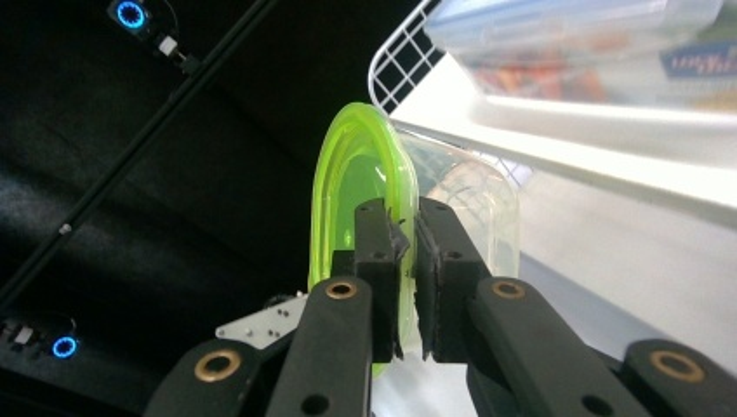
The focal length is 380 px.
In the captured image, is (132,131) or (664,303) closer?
(664,303)

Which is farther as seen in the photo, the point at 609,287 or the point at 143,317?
the point at 143,317

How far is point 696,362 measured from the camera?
0.056 meters

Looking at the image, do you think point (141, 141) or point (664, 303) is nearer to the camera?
point (664, 303)

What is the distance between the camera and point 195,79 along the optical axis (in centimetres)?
102.8

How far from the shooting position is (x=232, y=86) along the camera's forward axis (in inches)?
44.59

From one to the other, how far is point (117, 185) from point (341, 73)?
750 mm

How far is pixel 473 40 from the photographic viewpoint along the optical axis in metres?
0.206

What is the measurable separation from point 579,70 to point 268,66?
1106mm

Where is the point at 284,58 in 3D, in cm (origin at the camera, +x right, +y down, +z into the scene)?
(-25.3, -45.4, 114.2)

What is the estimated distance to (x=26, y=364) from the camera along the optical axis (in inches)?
46.27

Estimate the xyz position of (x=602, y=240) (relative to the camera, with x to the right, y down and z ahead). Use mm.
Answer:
(216, 30, 346)

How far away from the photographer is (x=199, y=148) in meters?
1.156

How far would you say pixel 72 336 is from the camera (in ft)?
3.960

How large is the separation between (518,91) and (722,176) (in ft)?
0.380

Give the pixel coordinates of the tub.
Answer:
(409,216)

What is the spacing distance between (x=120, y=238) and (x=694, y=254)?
131.2cm

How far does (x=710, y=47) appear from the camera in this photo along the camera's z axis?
0.122 meters
